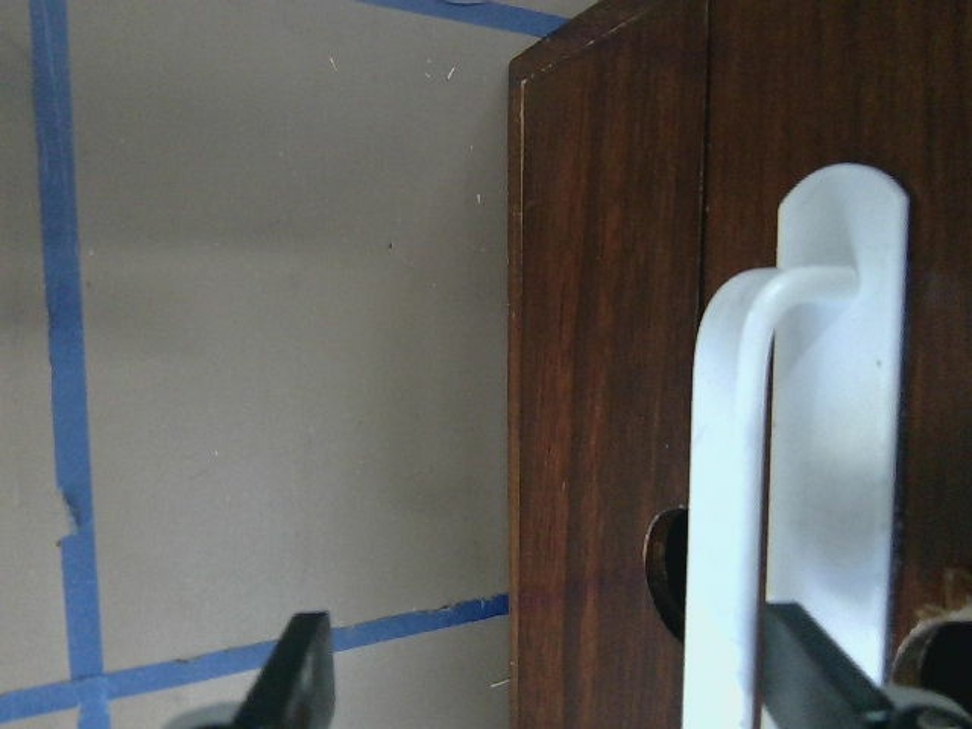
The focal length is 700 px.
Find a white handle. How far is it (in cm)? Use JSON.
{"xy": [828, 307], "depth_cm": 14.8}
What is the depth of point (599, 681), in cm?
24.6
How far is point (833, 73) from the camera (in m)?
0.155
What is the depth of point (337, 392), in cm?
26.8
